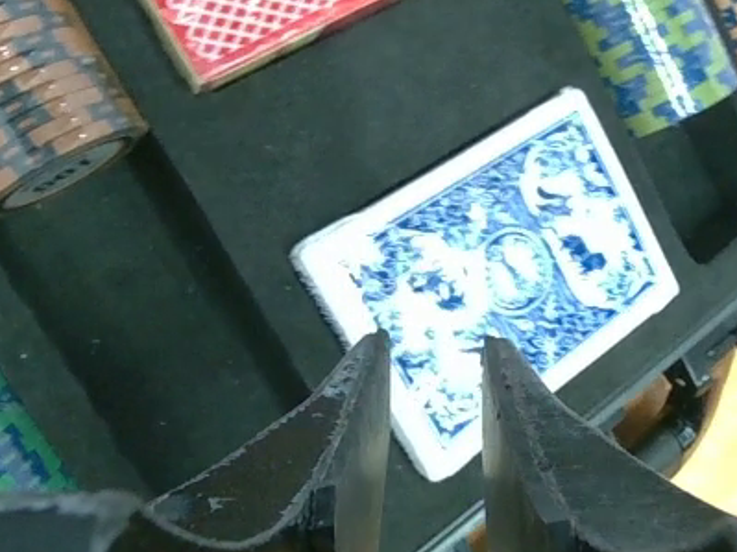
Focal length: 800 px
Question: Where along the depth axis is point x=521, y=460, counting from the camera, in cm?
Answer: Around 8.7cm

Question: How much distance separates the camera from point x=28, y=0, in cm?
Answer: Around 16.0cm

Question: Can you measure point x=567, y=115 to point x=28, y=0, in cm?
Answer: Around 12.8cm

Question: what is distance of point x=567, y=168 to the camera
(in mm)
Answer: Around 206mm

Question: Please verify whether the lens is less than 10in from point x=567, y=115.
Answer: Yes

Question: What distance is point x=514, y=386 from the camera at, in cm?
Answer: Around 11.1cm

